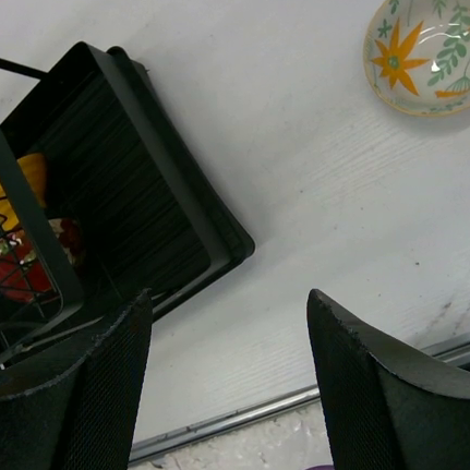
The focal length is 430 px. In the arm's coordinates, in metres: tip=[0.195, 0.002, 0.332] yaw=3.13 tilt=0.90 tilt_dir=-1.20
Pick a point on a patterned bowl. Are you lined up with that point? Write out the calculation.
Patterned bowl: at (442, 44)
Going straight down, the gripper lands at: (366, 235)
Offset right in the image ≈ 0.067 m
Offset up in the image ≈ 0.180 m
Image right, in the arm's axes = (cos(yaw), sin(yaw)) = (cos(3.13), sin(3.13)) = (-1.000, 0.012)
Image up, in the arm's axes = (-sin(yaw), cos(yaw)) = (-0.012, -1.000)
Move = offset right × image right + offset up × image up = 0.067 × (-1.000, 0.012) + 0.180 × (-0.012, -1.000) = (-0.069, -0.179) m
Target = tip + move = (0.195, 0.002) + (-0.069, -0.179) = (0.126, -0.177) m
Length of the move = √((-0.069)² + (-0.179)²) = 0.192 m
Lined up (within 0.02 m)? 0.192 ≥ 0.02, so no
